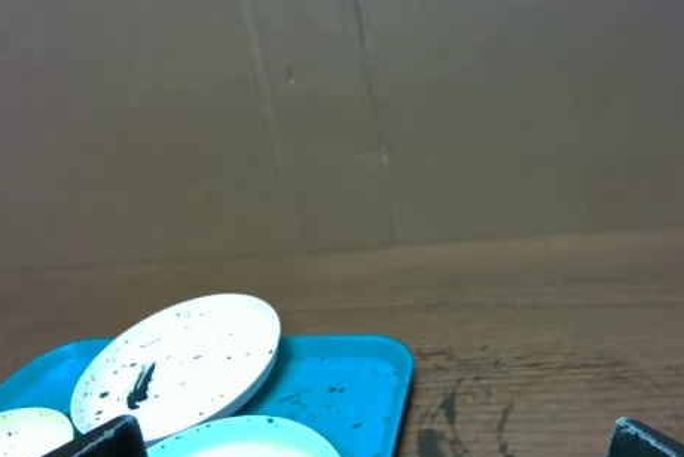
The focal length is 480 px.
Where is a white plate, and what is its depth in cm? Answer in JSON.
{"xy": [177, 372], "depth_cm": 43.6}
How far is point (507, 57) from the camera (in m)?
0.506
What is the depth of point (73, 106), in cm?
67.9
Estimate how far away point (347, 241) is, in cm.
66.1
